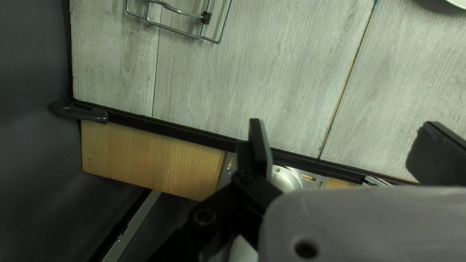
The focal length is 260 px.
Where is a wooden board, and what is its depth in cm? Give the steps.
Position in the image: (169, 165)
Opposite edges: (82, 143), (218, 177)
Span in pixels = √((218 − 82)² + (177 − 143)²) = 140 px
Physical span ≈ 28.3 cm
Depth = focal length × physical span ÷ span in pixels = 260 × 28.3 ÷ 140 = 52.6 cm
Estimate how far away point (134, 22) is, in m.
0.427
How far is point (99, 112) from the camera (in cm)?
47.5
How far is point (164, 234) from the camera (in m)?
0.706
